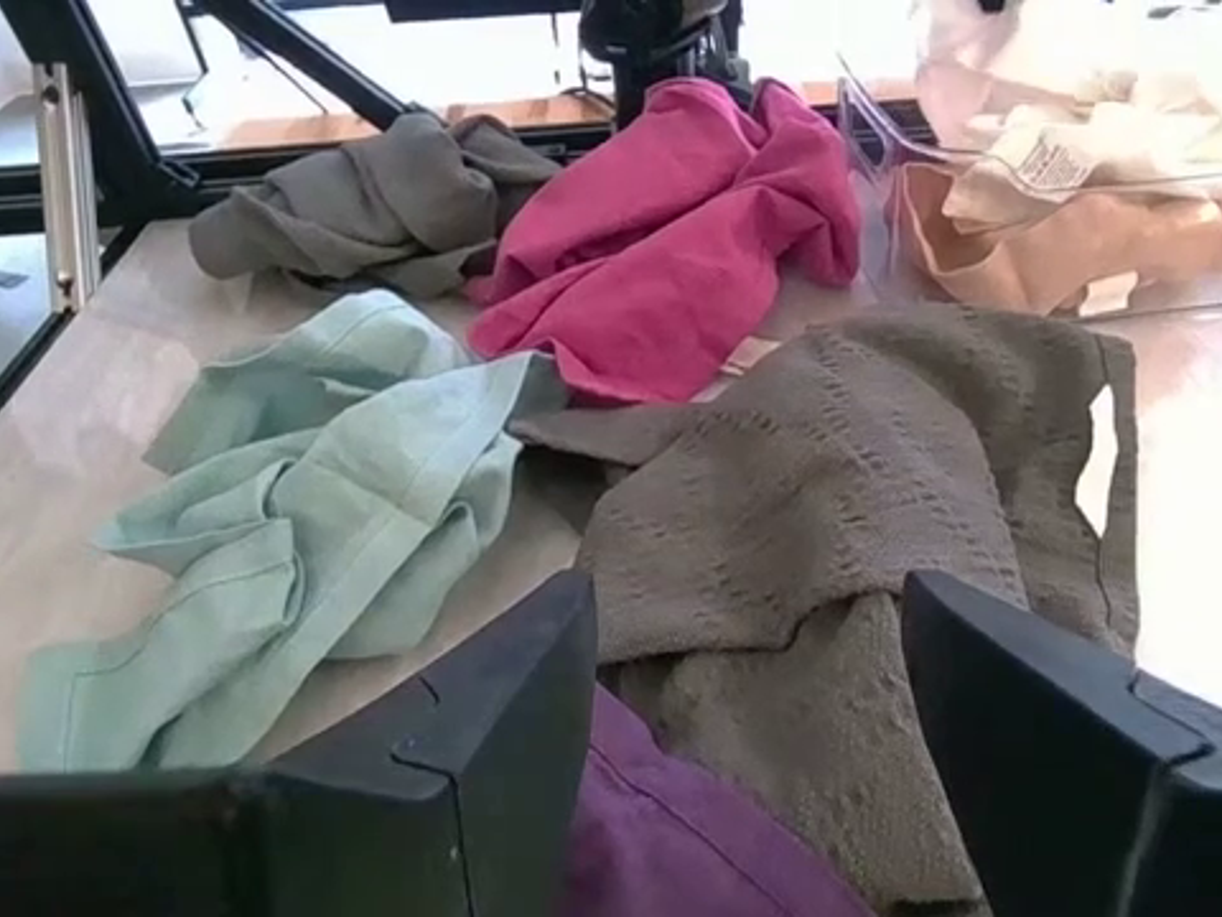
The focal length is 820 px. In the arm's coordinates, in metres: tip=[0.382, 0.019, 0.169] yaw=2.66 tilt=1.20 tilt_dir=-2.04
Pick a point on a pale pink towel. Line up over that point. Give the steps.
Pale pink towel: at (1050, 255)
Going straight down, the gripper lands: below the picture
Gap right in the picture ≈ 0.184 m
Gap up in the picture ≈ 0.334 m
Picture right, in the arm's axes = (cos(yaw), sin(yaw)) = (cos(2.66), sin(2.66)) = (-0.886, 0.463)
Picture up, in the arm's axes = (-sin(yaw), cos(yaw)) = (-0.463, -0.886)
Move = gap right × picture right + gap up × picture up = 0.184 × (-0.886, 0.463) + 0.334 × (-0.463, -0.886) = (-0.318, -0.211) m
Target = tip + move = (0.382, 0.019) + (-0.318, -0.211) = (0.064, -0.192) m
Length of the move = √((-0.318)² + (-0.211)²) = 0.382 m
Lined up before moving (within 0.02 m)? 0.382 ≥ 0.02, so no
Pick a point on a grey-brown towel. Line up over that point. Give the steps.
Grey-brown towel: at (871, 513)
Going straight down, the gripper lands: below the picture
Gap right in the picture ≈ 0.048 m
Gap up in the picture ≈ 0.123 m
Picture right, in the arm's axes = (cos(yaw), sin(yaw)) = (cos(2.66), sin(2.66)) = (-0.886, 0.463)
Picture up, in the arm's axes = (-sin(yaw), cos(yaw)) = (-0.463, -0.886)
Move = gap right × picture right + gap up × picture up = 0.048 × (-0.886, 0.463) + 0.123 × (-0.463, -0.886) = (-0.099, -0.087) m
Target = tip + move = (0.382, 0.019) + (-0.099, -0.087) = (0.283, -0.068) m
Length of the move = √((-0.099)² + (-0.087)²) = 0.132 m
Lined up before moving (within 0.02 m)? 0.132 ≥ 0.02, so no
